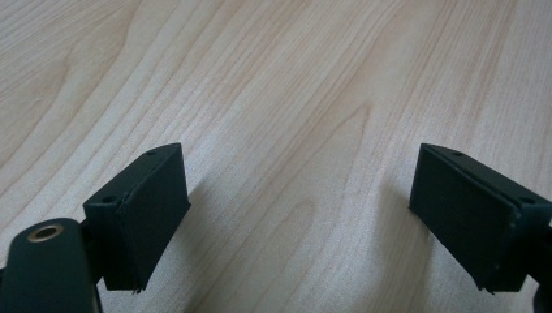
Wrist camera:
Range to the surface at x=70, y=104? Answer in a sentence.
It's roughly 0.123 m from the lens.

what's the real distance the surface at x=70, y=104 to the surface at x=427, y=55
Tell me briefly.
approx 0.167 m

How far is the surface at x=300, y=102 from me, looking through this camera? Tell me briefly.
Estimated at 0.125 m.

How far does the camera sit from the surface at x=162, y=106? Answer in a sentence.
The depth is 0.123 m.

Find the distance between the surface at x=54, y=137 and the camera. Answer in a sentence.
It's 0.116 m away.

